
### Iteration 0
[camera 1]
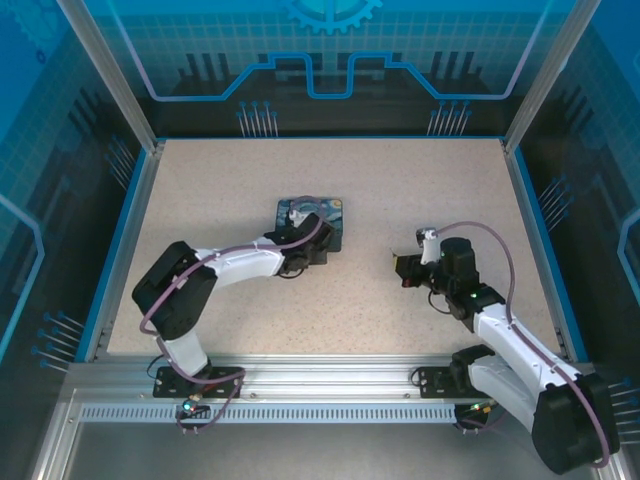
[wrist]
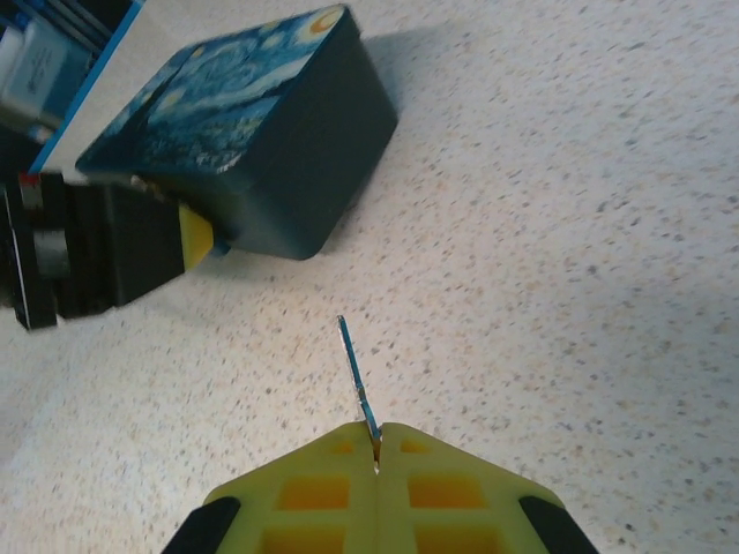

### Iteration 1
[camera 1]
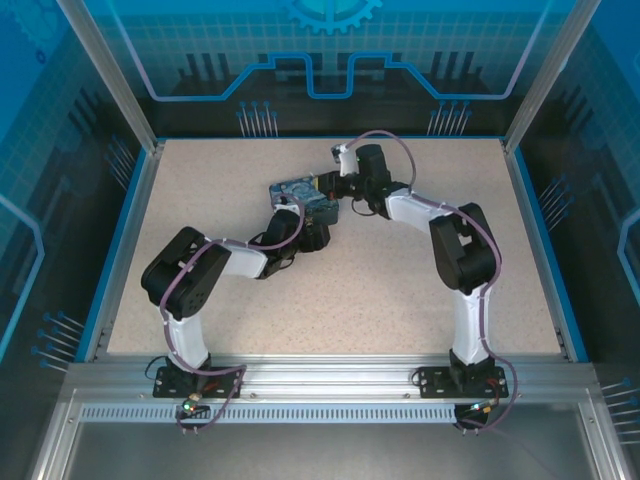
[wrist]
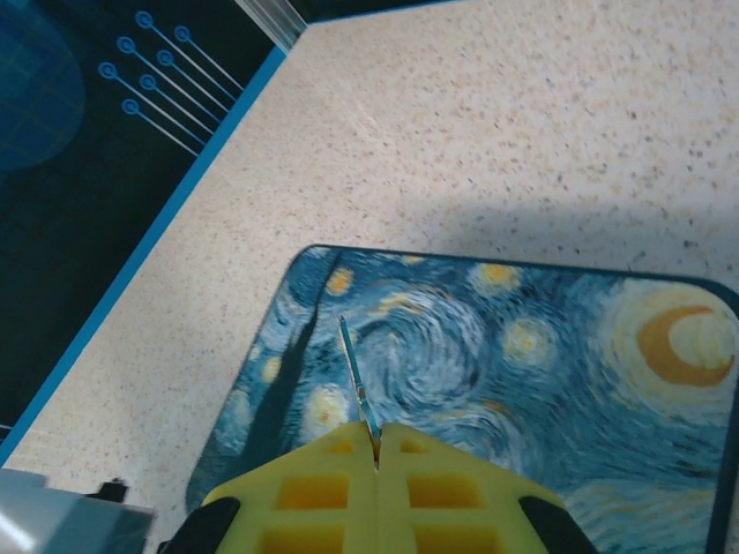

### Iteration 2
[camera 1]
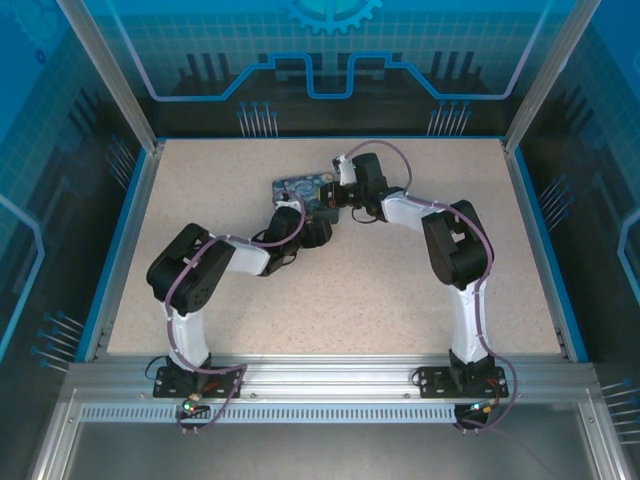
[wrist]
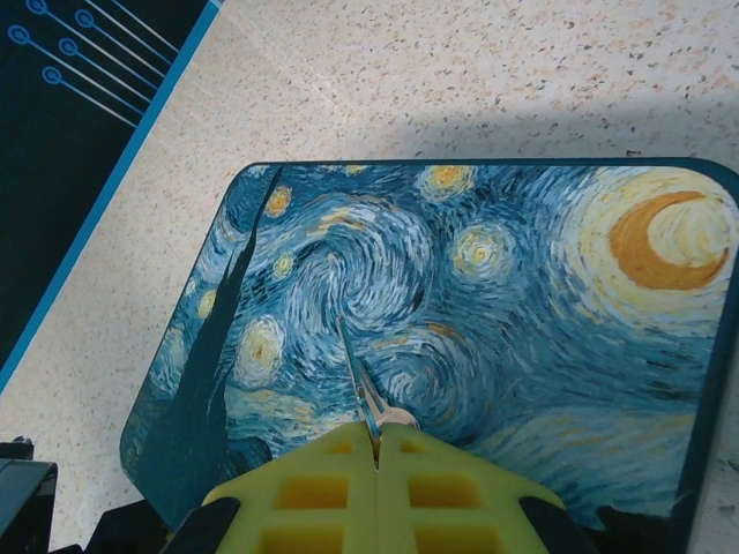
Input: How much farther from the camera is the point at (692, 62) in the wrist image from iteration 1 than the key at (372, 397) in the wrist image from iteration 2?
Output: 11.2 centimetres
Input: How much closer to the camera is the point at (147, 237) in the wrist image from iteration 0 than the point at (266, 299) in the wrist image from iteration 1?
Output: 12.9 centimetres
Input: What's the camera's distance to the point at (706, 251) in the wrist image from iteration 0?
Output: 17.9 centimetres
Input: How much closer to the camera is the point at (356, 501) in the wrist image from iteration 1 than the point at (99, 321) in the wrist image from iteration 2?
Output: 34.2 centimetres
